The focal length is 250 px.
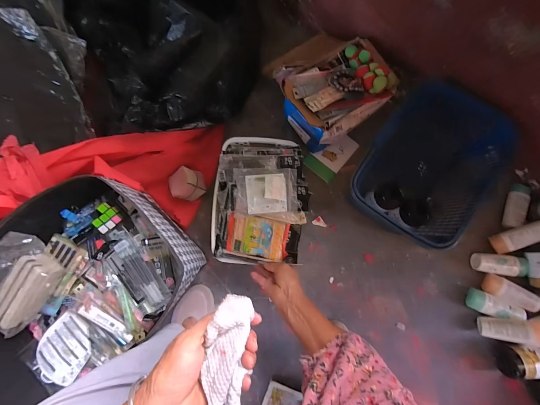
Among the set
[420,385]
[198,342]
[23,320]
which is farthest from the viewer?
[420,385]

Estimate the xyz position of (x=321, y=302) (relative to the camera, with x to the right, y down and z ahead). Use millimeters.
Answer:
(132, 258, 649)

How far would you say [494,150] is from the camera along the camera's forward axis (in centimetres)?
58.0

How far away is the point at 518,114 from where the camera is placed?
0.518m

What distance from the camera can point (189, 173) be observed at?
0.644 metres

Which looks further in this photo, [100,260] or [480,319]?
[480,319]

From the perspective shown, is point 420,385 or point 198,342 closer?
point 198,342

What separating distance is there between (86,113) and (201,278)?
1.744 feet

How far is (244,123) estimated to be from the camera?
2.365 ft

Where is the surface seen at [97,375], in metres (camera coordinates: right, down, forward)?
(-0.246, 0.247, 0.360)

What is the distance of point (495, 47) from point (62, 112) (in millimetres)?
996

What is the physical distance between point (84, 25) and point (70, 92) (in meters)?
0.163

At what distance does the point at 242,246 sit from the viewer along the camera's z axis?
0.546 meters

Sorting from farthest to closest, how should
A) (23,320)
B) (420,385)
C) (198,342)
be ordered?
1. (420,385)
2. (23,320)
3. (198,342)

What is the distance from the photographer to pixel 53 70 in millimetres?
629

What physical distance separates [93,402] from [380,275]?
60.1cm

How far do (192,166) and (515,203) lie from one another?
853 millimetres

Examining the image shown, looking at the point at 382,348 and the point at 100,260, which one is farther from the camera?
the point at 382,348

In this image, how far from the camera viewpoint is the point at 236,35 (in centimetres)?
52.1

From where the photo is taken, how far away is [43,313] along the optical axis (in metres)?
0.577

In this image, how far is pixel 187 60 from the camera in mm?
502

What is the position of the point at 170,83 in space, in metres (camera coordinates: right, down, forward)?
(-0.203, -0.244, 0.517)

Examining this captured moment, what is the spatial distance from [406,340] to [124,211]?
751mm
